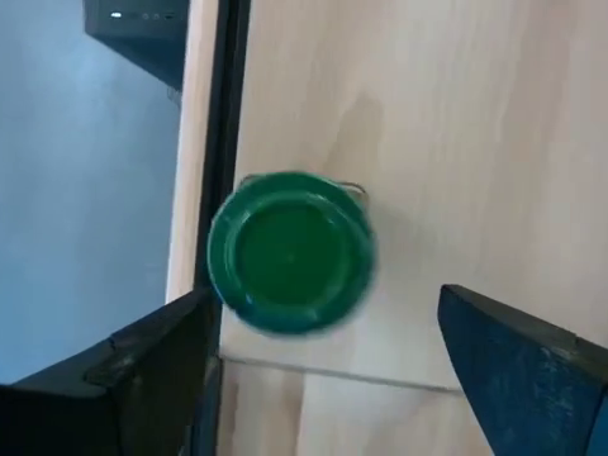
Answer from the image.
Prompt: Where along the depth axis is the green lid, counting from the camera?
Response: 10.3 cm.

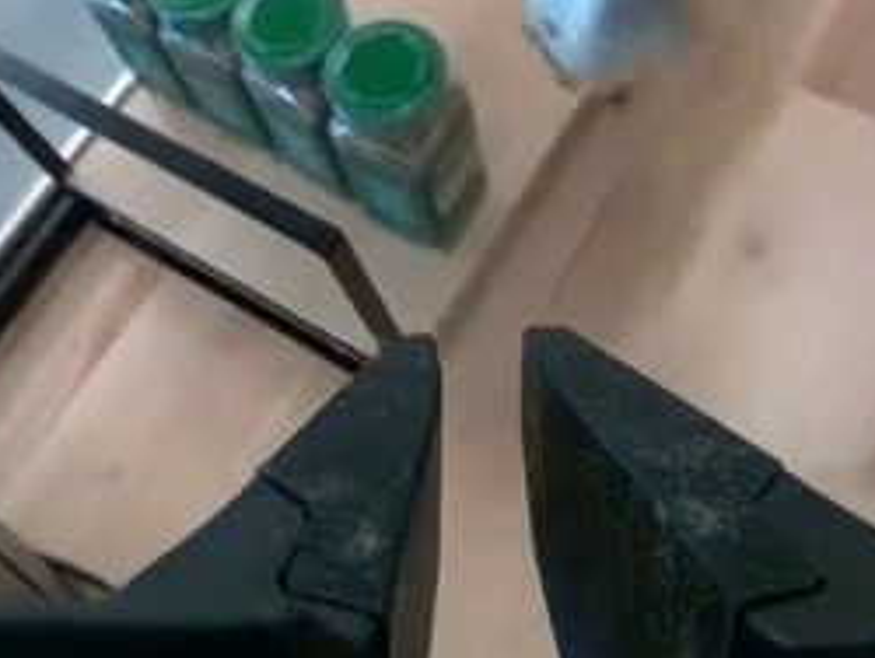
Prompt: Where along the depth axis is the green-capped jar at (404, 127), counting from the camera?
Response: 40.1 cm.

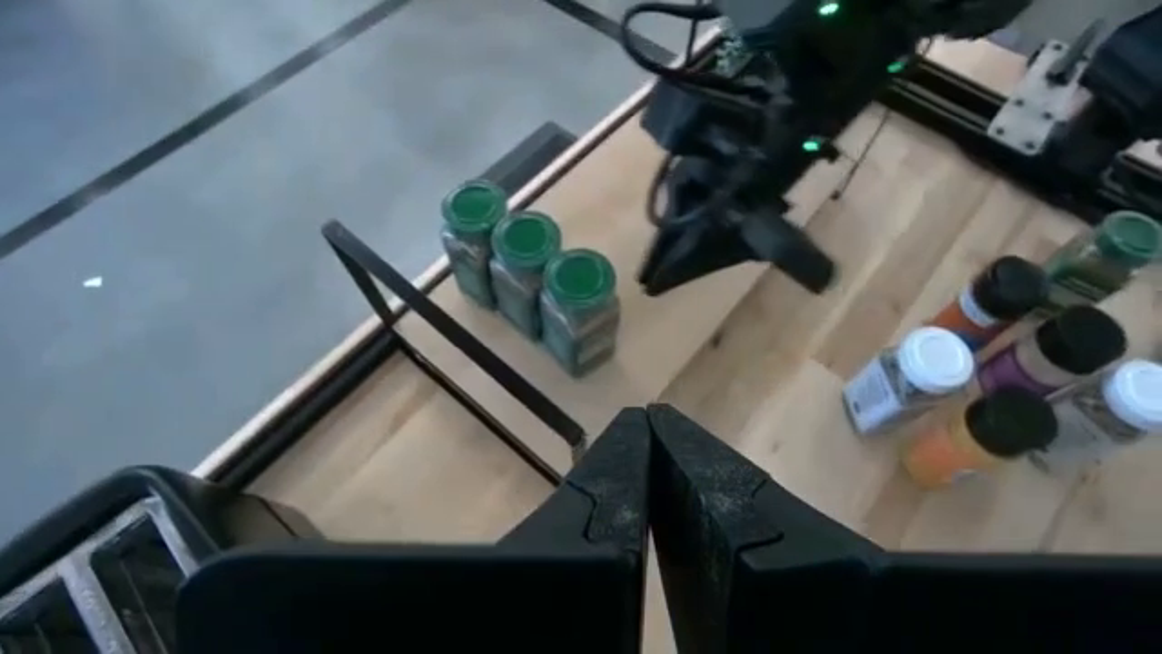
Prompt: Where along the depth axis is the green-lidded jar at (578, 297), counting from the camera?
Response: 35.3 cm.

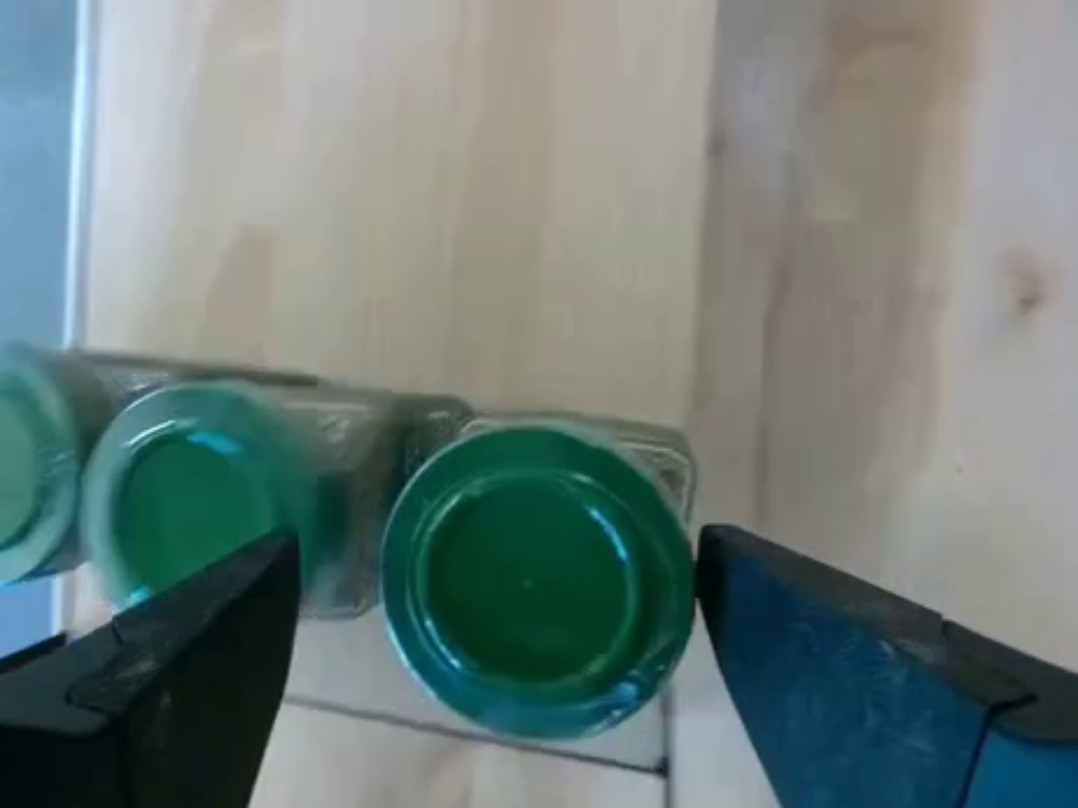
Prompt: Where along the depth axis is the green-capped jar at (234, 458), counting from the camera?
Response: 11.5 cm.

